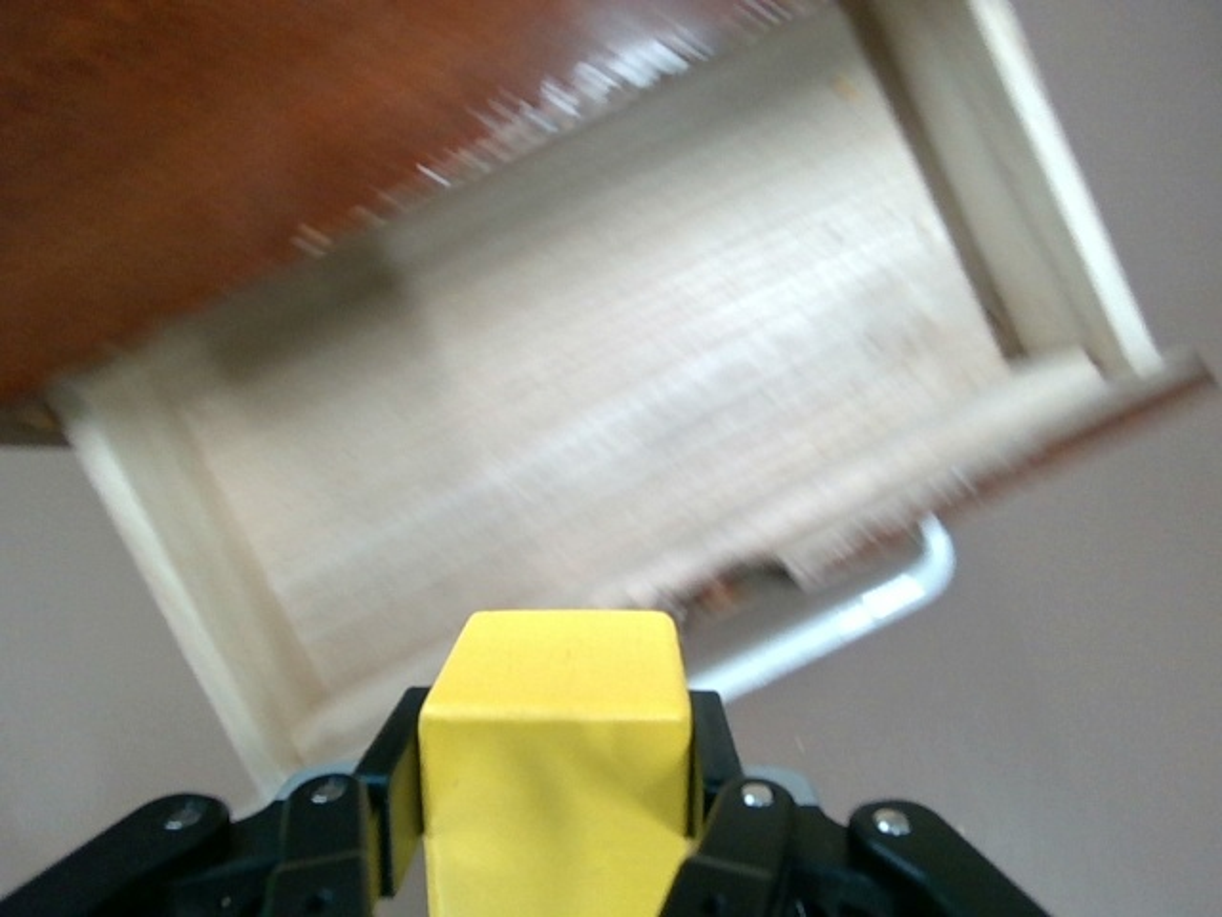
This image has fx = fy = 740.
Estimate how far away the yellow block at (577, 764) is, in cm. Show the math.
Real size ≈ 4.7 cm
Opposite edges: (422, 764), (688, 764)
Size in pixels = 688 − 422 = 266 px
Distance from the camera = focal length × real size / size in pixels = 740 × 4.7 / 266 = 13.1 cm
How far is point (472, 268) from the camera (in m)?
0.282
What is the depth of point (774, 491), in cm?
28.9
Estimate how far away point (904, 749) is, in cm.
40.4
